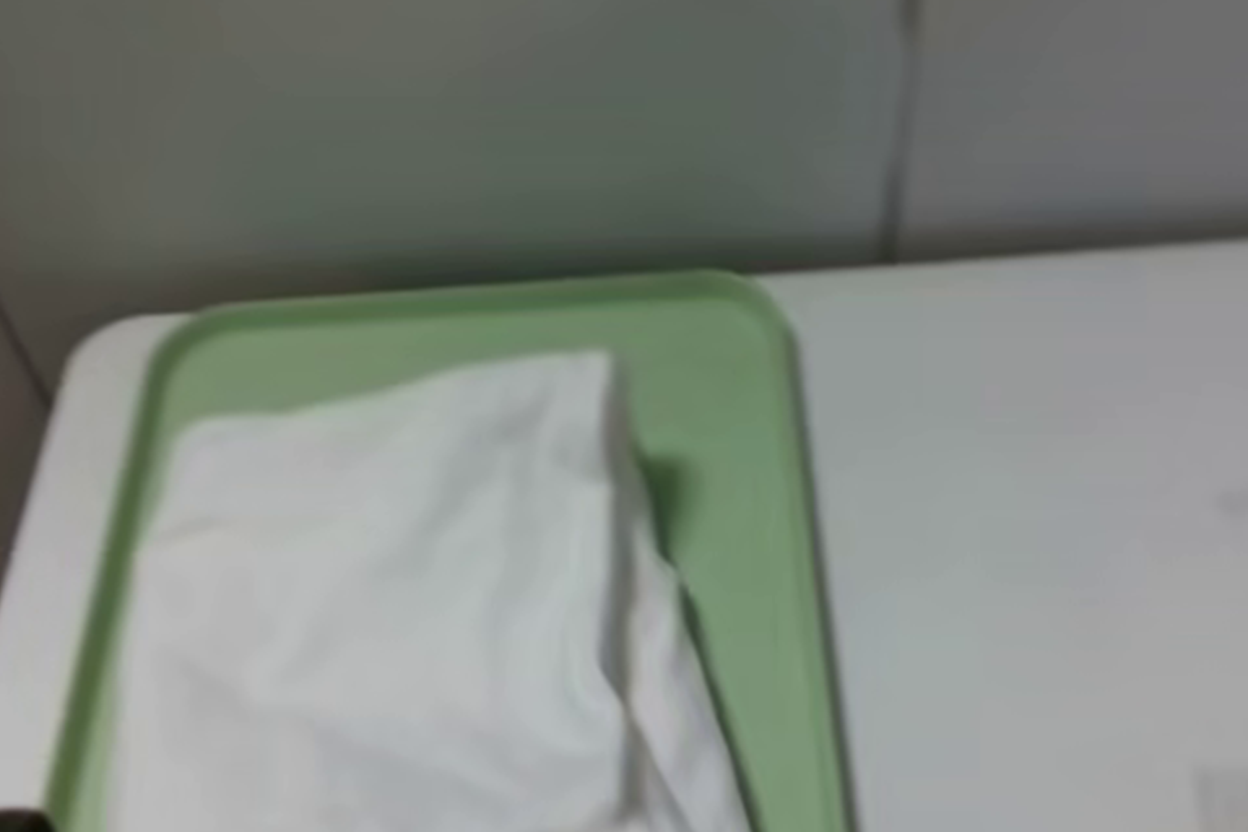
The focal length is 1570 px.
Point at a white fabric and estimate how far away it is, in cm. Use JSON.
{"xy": [425, 820], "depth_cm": 44.4}
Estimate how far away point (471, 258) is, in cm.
64.7
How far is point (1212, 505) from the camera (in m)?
0.556
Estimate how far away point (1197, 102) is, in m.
0.591
